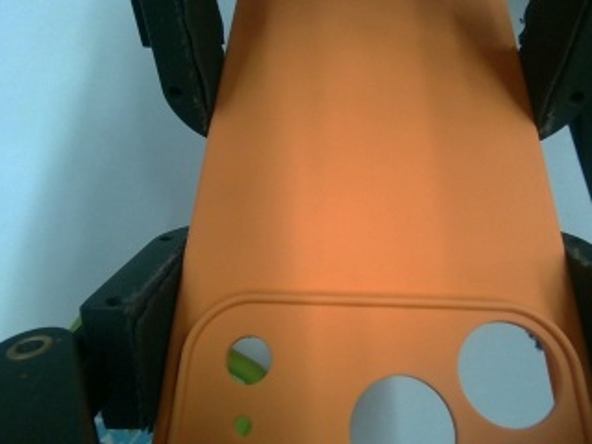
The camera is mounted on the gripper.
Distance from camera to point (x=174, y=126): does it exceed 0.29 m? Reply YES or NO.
NO.
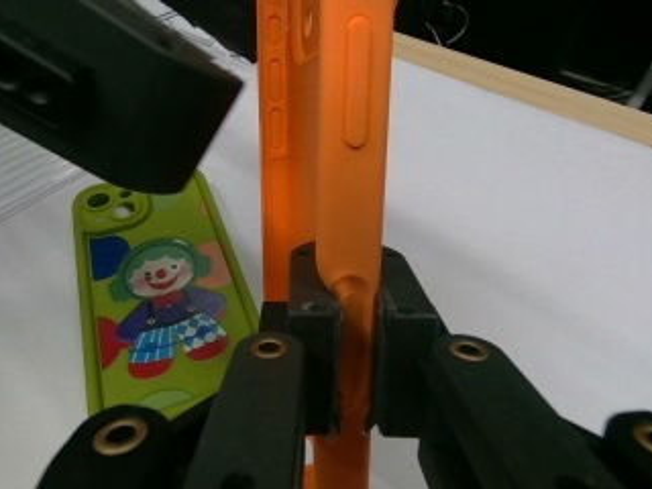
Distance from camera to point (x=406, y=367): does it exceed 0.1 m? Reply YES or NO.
NO.
